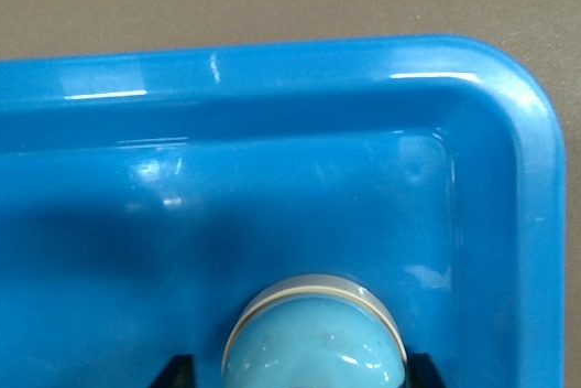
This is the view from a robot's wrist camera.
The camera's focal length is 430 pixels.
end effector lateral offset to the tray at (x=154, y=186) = left 5.1cm
